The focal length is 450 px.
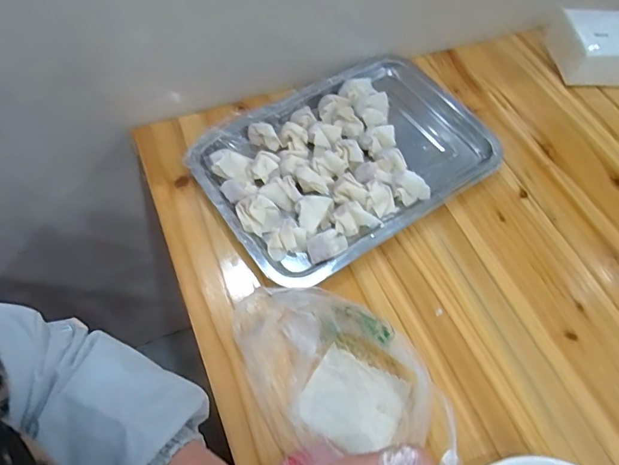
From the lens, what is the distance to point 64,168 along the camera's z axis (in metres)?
0.525

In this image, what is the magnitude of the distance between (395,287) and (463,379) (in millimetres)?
100

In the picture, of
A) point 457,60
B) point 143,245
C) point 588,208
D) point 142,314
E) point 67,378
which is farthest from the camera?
point 142,314

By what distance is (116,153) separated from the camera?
0.536 m

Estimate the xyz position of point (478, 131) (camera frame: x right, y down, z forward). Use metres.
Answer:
(0.192, -0.115, 0.517)

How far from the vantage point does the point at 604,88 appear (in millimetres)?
592

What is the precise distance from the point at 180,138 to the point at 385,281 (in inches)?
10.37

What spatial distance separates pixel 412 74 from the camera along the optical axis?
566 mm

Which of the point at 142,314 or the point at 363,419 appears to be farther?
the point at 142,314

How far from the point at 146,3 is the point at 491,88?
41.7cm

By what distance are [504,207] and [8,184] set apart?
0.549 m

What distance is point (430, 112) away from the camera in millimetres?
537

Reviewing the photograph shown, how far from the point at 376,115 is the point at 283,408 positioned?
1.079ft

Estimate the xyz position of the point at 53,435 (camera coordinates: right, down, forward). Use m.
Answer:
(-0.158, 0.125, 0.280)

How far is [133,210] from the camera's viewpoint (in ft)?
2.056

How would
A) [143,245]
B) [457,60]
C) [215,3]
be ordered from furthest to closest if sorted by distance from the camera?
[143,245]
[457,60]
[215,3]

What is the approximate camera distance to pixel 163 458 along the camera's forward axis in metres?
0.283

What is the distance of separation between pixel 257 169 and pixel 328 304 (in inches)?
6.30

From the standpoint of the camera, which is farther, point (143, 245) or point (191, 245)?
point (143, 245)

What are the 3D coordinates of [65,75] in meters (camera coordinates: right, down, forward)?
(-0.230, -0.148, 0.428)

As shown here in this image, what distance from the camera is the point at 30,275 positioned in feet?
2.101

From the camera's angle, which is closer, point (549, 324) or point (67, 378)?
point (67, 378)

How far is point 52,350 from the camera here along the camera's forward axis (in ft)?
1.018
